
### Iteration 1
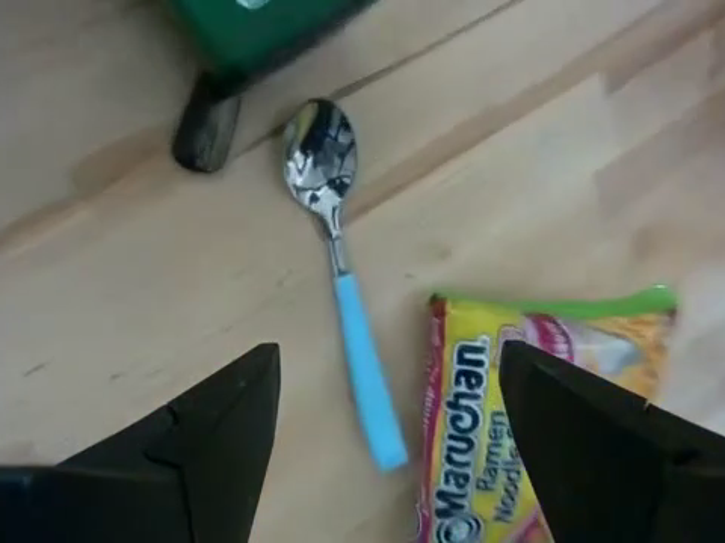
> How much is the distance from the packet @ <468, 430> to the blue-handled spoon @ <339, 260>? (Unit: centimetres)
approx. 8.9 centimetres
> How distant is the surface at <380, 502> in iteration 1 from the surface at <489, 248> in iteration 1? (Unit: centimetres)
approx. 13.2 centimetres

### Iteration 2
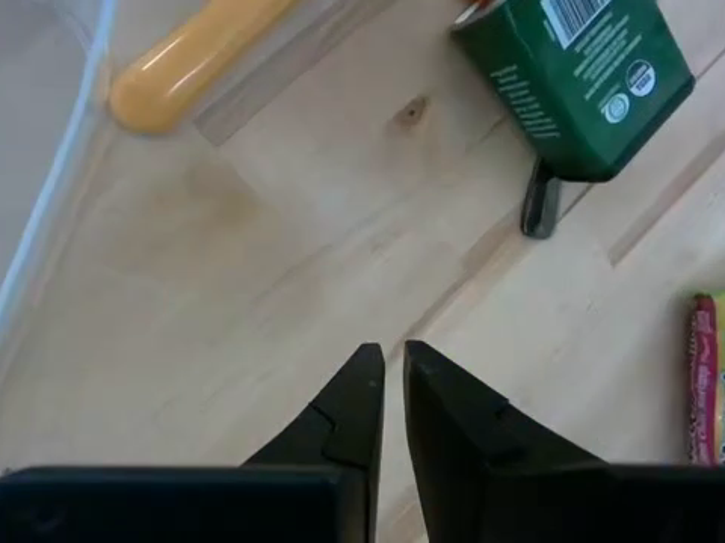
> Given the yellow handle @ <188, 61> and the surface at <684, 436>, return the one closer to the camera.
the yellow handle @ <188, 61>
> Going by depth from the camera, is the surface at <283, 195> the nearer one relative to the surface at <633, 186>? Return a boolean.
true

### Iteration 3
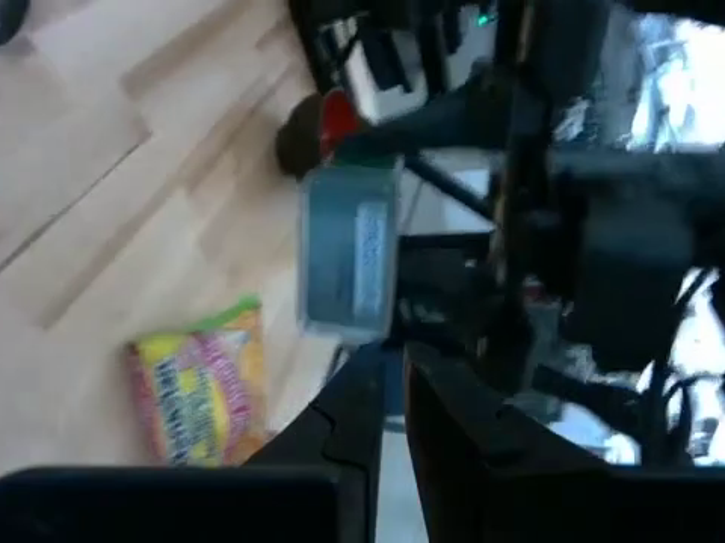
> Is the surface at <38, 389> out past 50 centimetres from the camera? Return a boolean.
false

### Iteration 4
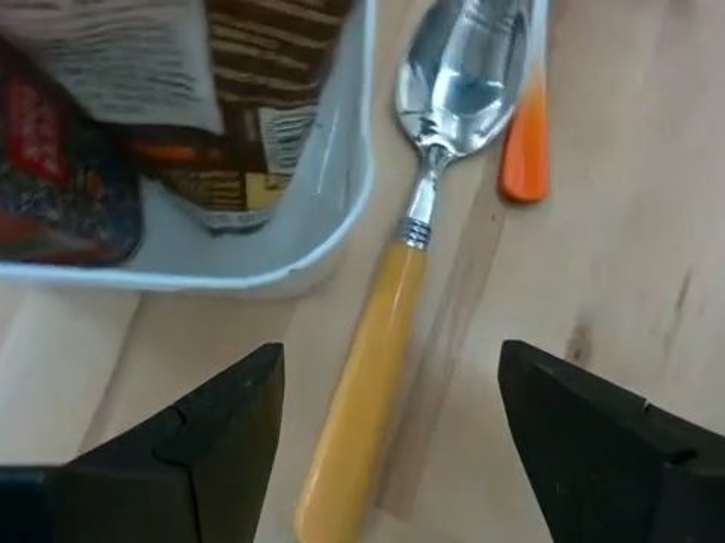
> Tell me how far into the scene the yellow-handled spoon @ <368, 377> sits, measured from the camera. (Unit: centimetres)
approx. 15.1 centimetres
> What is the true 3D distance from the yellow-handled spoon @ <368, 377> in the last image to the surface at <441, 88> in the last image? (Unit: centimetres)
approx. 9.6 centimetres
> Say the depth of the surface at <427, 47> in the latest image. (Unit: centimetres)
approx. 16.0 centimetres

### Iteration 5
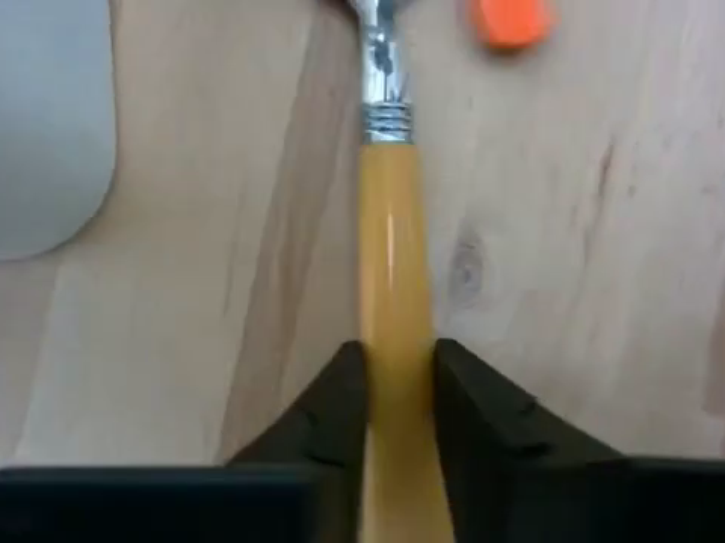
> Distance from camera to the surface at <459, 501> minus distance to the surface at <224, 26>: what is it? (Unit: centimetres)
approx. -2.9 centimetres
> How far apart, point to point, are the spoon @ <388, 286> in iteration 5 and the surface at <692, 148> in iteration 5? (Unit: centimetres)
approx. 8.0 centimetres

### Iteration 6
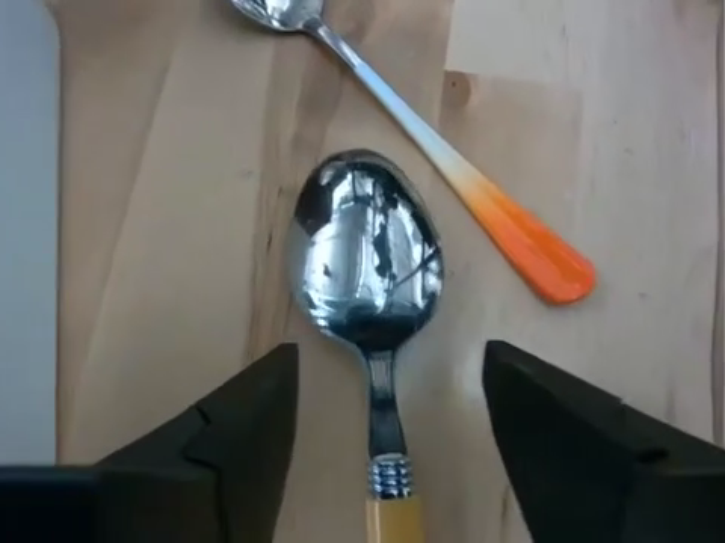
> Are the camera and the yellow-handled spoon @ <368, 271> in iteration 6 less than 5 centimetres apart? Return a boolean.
false
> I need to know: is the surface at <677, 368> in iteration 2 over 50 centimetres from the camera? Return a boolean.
false
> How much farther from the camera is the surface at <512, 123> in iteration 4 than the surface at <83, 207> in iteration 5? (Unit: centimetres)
6.8 centimetres
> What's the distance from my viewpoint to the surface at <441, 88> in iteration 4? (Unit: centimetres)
approx. 16.0 centimetres
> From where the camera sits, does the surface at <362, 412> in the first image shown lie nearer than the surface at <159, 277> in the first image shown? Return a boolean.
false
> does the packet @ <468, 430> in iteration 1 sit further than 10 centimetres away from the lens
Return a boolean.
true
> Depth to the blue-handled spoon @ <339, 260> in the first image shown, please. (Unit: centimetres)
approx. 19.7 centimetres
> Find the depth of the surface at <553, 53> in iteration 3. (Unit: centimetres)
approx. 17.6 centimetres
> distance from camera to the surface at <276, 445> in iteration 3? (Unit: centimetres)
approx. 6.3 centimetres
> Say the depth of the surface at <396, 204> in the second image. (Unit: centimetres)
approx. 19.4 centimetres
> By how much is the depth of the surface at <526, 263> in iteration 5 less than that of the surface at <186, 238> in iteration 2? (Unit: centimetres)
5.5 centimetres
